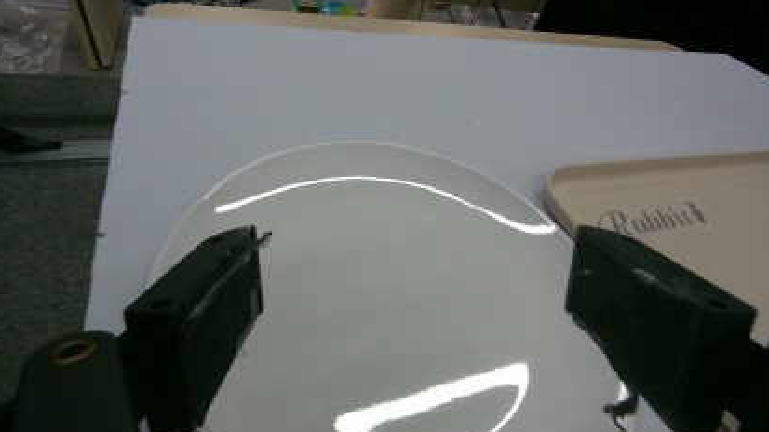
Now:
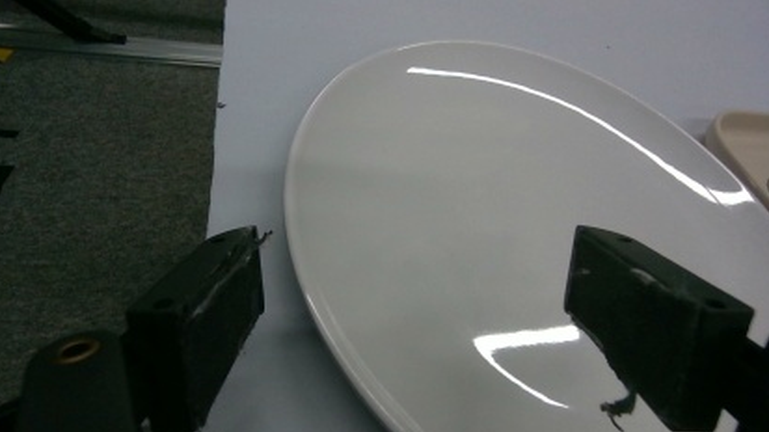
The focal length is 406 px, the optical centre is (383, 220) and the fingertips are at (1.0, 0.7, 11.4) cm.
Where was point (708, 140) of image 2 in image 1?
[544, 193]
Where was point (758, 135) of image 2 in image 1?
[584, 182]
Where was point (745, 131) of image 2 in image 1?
[572, 180]
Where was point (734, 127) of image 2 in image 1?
[563, 179]
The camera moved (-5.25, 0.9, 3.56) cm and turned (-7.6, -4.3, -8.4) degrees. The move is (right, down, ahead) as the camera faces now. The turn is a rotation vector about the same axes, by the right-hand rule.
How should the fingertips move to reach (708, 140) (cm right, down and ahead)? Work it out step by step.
Same point in image 1: (544, 193)
Lens distortion: small
Without the rotation = (544, 193) rotated by (7.6, 4.3, 8.4) degrees = (589, 164)
Parallax in x = 589 - 708 = -119 px
Pixels from centre = 589 - 383 = 206 px
Depth = (focal length × move right - pixels from centre × move ahead) / parallax = (406 × (-5.25) - 206 × 3.56) / (-119) = (-2131.5 - 733.36) / (-119) = -2864.86 / (-119) = 24.1 cm
Right of the camera ≈ 19.5 cm
Down from the camera ≈ -4.8 cm
From the fingertips = (right, down, depth) - fingertips = (19.5, -4.8, 24.1) - (1.0, 0.7, 11.4) = (18.5, -5.5, 12.7) cm
Between the fingers? no
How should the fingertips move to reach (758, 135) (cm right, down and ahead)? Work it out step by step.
Same point in image 1: (584, 182)
Lens distortion: small
Without the rotation = (584, 182) rotated by (7.6, 4.3, 8.4) degrees = (635, 158)
Parallax in x = 635 - 758 = -123 px
Pixels from centre = 635 - 383 = 252 px
Depth = (focal length × move right - pixels from centre × move ahead) / parallax = (406 × (-5.25) - 252 × 3.56) / (-123) = (-2131.5 - 897.12) / (-123) = -3028.62 / (-123) = 24.6 cm
Right of the camera ≈ 23.0 cm
Down from the camera ≈ -5.2 cm
From the fingertips = (right, down, depth) - fingertips = (23.0, -5.2, 24.6) - (1.0, 0.7, 11.4) = (22.0, -5.9, 13.2) cm
Between the fingers? no
